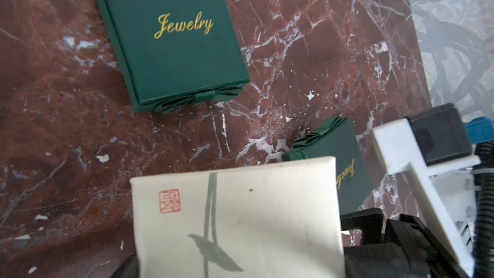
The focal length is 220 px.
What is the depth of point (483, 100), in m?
0.480
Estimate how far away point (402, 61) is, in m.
0.437
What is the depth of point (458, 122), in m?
0.128
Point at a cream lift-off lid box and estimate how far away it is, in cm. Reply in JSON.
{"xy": [238, 243], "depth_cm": 8.8}
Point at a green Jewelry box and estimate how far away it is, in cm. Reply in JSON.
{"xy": [162, 6], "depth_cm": 14.2}
